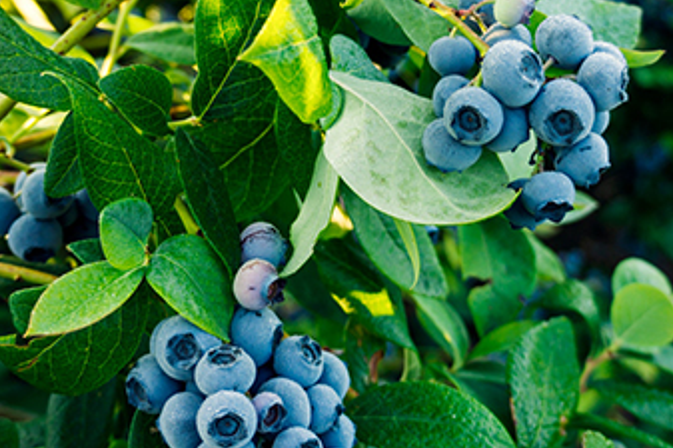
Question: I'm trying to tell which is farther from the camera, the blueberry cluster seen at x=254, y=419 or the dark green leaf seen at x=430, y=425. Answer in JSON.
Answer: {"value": "dark green leaf"}

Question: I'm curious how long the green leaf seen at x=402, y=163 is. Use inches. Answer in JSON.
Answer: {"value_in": 2.0}

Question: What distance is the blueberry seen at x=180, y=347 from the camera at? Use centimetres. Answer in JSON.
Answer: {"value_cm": 24.6}

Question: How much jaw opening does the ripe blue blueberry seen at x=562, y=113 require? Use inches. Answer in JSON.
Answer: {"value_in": 0.7}

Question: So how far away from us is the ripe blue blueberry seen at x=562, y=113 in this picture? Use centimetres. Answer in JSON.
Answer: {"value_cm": 24.2}

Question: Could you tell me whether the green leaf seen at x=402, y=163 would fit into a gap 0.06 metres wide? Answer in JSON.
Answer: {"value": true}

